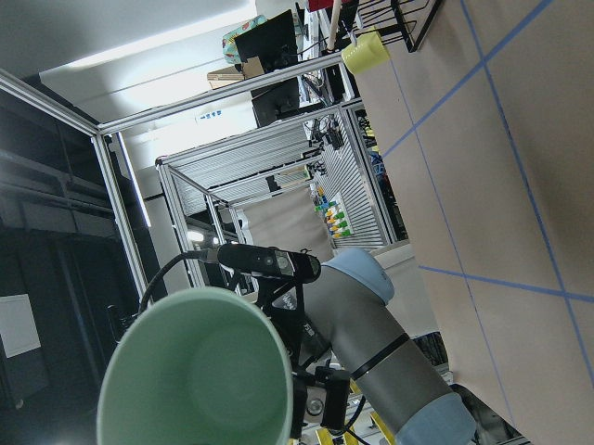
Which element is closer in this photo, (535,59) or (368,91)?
(535,59)

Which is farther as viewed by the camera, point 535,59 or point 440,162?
point 440,162

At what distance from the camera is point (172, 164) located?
228.2 cm

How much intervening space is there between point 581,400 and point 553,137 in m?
0.47

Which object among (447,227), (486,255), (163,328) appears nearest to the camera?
(163,328)

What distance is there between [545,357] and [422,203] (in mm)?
533

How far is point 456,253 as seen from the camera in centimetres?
109.9

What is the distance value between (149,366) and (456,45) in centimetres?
76.6

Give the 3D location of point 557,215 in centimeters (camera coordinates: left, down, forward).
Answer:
(-39.1, -0.8, 64.1)

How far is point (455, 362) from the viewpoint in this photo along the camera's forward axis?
4.714 ft

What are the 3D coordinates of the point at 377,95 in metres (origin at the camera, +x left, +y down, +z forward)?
(-0.246, -0.388, 1.316)

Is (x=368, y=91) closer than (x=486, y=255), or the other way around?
(x=486, y=255)

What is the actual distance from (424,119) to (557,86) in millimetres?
474

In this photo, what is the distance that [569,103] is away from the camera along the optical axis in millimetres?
543

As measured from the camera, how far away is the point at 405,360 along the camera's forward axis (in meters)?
0.43

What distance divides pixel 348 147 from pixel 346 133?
0.08 metres

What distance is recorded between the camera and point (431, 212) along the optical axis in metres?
1.19

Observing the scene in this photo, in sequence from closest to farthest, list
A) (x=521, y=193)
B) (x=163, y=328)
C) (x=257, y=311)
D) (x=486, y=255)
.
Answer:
(x=257, y=311)
(x=163, y=328)
(x=521, y=193)
(x=486, y=255)

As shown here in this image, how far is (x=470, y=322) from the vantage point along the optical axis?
1.17m

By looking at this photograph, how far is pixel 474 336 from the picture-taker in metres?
1.17

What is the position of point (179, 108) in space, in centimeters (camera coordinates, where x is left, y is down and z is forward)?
(41.1, -39.6, 149.7)

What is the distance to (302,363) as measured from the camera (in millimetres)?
424

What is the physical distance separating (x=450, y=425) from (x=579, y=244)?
371 millimetres
